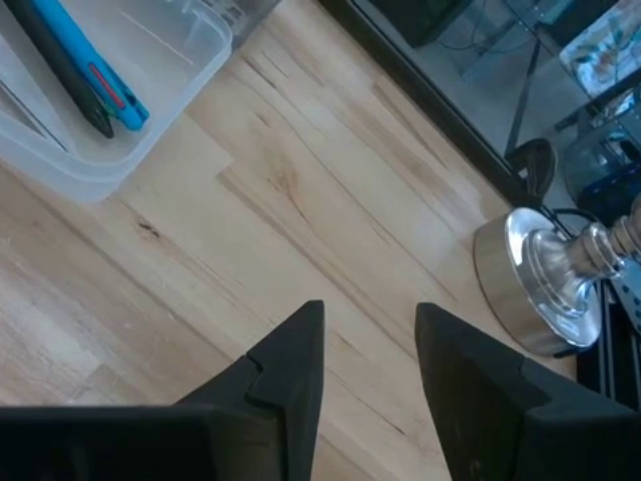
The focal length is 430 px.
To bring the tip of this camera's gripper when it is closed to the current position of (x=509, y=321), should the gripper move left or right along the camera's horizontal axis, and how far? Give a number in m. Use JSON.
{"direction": "right", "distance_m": 0.134}

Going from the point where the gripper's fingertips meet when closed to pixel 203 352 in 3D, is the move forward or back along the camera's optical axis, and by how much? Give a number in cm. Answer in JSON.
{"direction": "forward", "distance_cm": 8.8}

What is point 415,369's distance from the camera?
26.5cm

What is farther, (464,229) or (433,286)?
(464,229)

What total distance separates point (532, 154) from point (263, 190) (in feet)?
1.14

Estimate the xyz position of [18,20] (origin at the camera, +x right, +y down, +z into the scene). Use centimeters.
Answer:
(-14.3, -10.4, 20.8)

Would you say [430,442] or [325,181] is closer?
[430,442]

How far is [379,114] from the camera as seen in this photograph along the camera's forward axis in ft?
1.24

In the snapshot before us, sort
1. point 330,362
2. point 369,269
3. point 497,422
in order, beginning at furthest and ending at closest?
1. point 369,269
2. point 330,362
3. point 497,422

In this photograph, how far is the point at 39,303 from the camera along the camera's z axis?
17.0 centimetres

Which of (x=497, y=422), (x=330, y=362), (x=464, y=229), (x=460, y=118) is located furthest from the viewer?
(x=460, y=118)

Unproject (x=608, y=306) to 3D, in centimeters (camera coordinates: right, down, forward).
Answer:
(28.5, 6.5, 41.8)

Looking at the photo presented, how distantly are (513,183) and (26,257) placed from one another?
16.28 inches

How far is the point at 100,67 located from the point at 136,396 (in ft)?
0.51

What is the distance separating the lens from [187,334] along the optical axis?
196 millimetres

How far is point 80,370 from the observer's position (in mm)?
167

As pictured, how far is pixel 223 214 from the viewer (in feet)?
0.78

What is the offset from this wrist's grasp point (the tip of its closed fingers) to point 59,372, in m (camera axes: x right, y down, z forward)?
(-0.111, 0.029, 0.054)

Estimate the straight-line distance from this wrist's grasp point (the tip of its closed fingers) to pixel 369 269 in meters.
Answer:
0.17

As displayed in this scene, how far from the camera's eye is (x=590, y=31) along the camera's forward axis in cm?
338.2

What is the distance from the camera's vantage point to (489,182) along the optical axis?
0.44 meters

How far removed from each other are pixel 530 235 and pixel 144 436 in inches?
14.66

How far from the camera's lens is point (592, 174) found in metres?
2.96

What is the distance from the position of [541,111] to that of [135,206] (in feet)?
12.31

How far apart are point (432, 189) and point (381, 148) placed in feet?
0.19

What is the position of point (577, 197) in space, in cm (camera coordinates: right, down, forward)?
(178.5, -30.1, 294.7)

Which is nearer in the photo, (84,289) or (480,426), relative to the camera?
(480,426)
